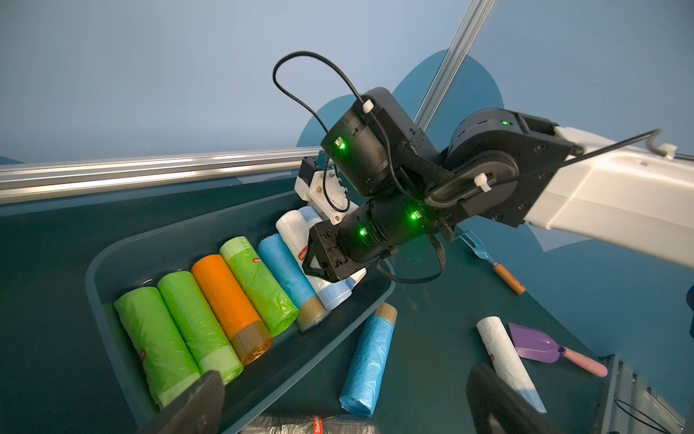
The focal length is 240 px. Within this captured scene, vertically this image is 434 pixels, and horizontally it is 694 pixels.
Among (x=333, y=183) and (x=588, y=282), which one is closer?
(x=333, y=183)

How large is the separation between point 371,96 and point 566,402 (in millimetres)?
599

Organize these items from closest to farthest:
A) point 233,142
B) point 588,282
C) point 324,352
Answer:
point 324,352 → point 233,142 → point 588,282

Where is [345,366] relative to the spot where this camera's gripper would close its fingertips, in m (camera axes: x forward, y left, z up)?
(0.251, -0.004, -0.125)

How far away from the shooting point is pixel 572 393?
45.2cm

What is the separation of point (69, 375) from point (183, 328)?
11.1 centimetres

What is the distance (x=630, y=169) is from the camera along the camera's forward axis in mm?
140

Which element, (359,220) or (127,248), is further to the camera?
(127,248)

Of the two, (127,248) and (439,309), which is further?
(439,309)

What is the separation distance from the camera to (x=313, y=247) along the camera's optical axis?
0.958 ft

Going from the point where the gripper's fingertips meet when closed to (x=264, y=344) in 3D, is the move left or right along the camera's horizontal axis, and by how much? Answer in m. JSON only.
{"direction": "left", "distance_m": 0.095}

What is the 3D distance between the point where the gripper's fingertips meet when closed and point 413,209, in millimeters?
137

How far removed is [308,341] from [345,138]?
10.52 inches

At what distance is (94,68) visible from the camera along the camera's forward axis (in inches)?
11.77

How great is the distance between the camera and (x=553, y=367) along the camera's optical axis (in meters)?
0.48

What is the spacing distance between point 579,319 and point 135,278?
2.868 feet

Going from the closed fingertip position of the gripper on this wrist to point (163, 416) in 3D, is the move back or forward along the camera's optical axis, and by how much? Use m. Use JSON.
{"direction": "back", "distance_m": 0.027}

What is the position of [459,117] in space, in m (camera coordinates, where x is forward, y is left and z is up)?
(0.652, -0.318, 0.293)

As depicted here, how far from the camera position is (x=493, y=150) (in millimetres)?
160

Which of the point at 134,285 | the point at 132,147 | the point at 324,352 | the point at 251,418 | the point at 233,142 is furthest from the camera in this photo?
the point at 233,142

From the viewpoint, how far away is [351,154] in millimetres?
193

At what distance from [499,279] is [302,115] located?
583 mm

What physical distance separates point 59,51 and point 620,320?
102.0 centimetres

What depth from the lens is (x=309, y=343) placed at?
1.125 feet

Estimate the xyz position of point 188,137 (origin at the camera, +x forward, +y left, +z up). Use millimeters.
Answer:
(409, 259, 152)

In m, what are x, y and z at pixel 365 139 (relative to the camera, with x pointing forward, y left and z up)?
(0.187, -0.018, 0.068)

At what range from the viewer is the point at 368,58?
506 mm
